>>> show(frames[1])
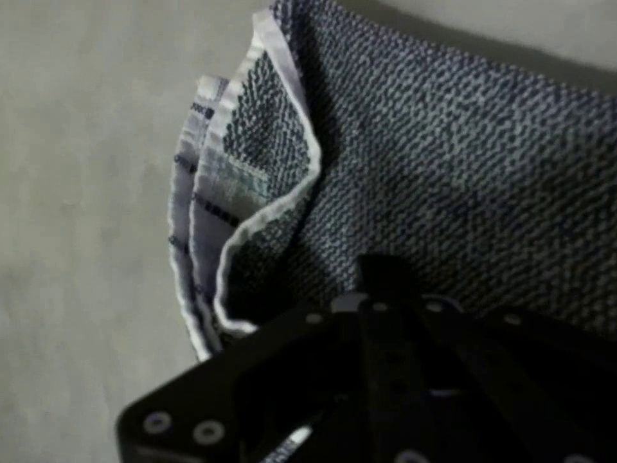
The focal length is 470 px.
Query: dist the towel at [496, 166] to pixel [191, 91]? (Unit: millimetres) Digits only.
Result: 192
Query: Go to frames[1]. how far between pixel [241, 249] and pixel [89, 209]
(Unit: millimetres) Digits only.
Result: 215
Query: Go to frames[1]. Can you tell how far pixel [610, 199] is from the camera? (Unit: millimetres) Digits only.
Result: 131
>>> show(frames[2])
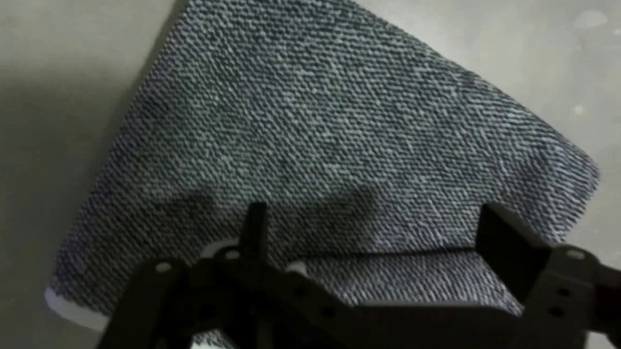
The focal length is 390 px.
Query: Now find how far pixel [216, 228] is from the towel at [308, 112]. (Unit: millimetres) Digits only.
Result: 77
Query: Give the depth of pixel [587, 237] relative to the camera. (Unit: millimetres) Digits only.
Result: 287
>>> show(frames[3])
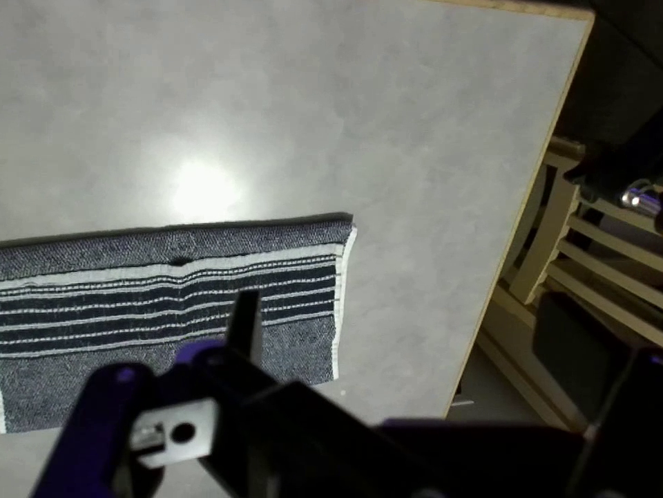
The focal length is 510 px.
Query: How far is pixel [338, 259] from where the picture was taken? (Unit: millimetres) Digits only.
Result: 617
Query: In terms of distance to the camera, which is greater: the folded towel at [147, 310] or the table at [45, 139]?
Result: folded towel
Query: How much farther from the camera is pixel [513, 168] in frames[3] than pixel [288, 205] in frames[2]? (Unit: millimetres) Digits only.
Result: 449
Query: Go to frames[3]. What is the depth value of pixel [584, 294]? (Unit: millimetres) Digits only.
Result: 1045
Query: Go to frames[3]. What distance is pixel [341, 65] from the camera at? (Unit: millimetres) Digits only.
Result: 513
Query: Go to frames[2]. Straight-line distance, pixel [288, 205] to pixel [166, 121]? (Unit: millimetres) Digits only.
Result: 76
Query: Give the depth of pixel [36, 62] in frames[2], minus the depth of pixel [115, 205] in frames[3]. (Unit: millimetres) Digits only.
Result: -318
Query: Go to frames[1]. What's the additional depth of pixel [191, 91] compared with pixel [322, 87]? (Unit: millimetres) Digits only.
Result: 98
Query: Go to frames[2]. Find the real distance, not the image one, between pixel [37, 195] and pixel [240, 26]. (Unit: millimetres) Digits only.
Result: 137
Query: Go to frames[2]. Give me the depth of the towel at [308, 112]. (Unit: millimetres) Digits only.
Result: 201
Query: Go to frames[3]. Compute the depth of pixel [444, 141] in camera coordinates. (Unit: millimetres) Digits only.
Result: 602
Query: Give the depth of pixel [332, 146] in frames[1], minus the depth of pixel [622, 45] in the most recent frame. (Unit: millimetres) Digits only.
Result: -1361
